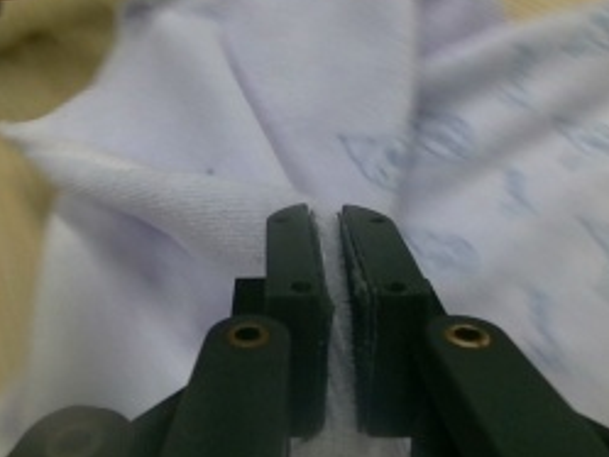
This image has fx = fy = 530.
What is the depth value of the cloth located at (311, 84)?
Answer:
19.1 cm.
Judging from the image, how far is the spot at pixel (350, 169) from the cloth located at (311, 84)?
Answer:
4.2 cm.
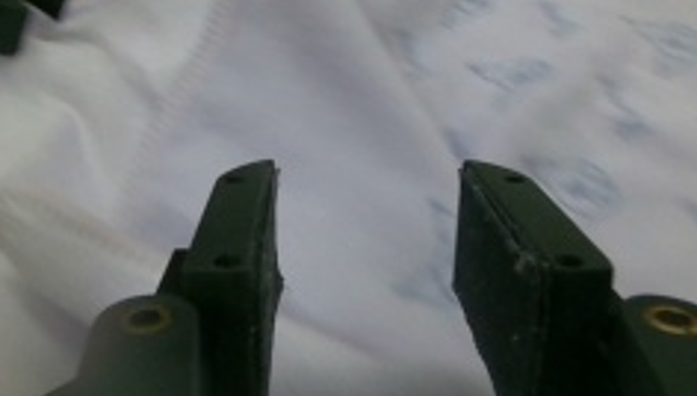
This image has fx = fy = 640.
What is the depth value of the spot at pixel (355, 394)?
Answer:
15.4 cm.
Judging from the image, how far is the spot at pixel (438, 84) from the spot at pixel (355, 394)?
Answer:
12.5 cm.
